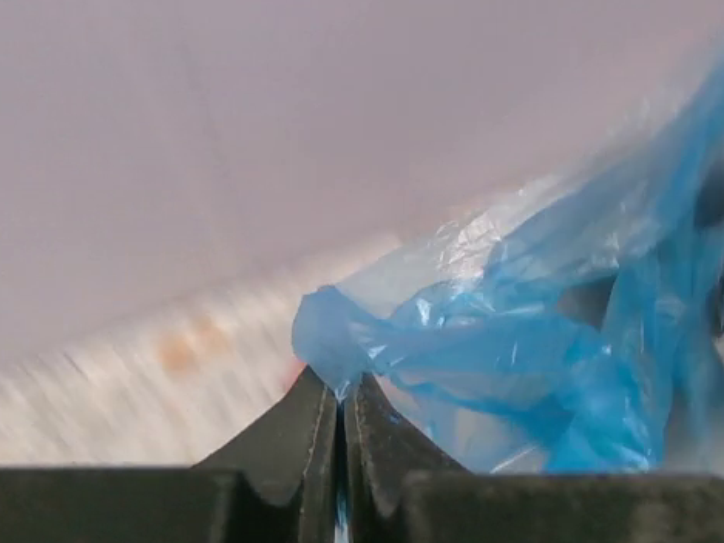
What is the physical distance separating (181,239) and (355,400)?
476mm

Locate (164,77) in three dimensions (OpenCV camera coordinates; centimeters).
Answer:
(-13.8, -13.5, 42.3)

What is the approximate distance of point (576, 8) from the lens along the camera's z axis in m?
0.514

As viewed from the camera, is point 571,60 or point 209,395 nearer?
point 571,60

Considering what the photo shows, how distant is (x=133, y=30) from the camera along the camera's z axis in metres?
0.389

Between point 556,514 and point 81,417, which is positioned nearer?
point 556,514

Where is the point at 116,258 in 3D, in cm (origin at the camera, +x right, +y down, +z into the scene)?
(-22.0, -1.2, 53.7)

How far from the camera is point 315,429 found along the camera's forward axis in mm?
93

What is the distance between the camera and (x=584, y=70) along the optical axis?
1.891 feet

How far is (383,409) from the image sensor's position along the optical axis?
0.102 m

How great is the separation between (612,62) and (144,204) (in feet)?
1.473

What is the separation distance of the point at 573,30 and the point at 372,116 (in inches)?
7.48

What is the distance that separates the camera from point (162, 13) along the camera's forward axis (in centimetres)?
38.8

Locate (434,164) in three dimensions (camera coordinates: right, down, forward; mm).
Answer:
(71, -105, 602)

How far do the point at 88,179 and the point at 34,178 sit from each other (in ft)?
0.123

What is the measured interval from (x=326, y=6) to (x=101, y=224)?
0.252 m

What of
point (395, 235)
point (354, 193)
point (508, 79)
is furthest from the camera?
point (395, 235)

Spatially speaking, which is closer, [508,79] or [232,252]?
[508,79]

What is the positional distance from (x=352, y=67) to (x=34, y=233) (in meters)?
0.287

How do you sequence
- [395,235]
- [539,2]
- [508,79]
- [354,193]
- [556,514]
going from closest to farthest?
[556,514], [539,2], [508,79], [354,193], [395,235]

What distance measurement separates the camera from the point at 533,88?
1.874 ft

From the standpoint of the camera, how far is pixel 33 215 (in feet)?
1.533

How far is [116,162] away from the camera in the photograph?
1.510ft
